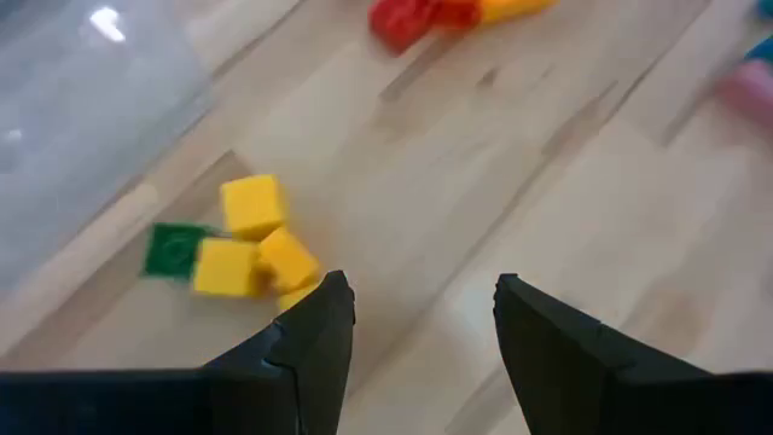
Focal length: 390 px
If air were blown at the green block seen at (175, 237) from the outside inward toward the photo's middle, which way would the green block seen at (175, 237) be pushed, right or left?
Right

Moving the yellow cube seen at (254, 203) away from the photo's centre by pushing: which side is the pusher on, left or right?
Right

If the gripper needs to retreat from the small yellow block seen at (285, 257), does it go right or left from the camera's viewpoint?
Right

